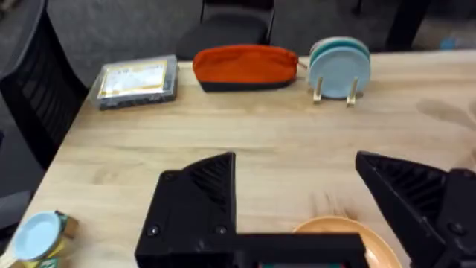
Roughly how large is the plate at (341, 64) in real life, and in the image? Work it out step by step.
Physical span ≈ 11.3 cm
Edges: (309, 72), (370, 72)
Span in pixels = 370 - 309 = 61 px
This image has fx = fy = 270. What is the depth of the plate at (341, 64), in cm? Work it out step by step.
Depth = focal length · physical span / span in pixels = 270 · 11.3 / 61 = 50.0 cm
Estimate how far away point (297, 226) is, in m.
0.450
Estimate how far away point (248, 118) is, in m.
0.591
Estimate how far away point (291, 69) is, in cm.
59.0
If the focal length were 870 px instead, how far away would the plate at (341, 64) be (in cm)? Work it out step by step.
Depth = focal length · physical span / span in pixels = 870 · 11.3 / 61 = 161.2 cm
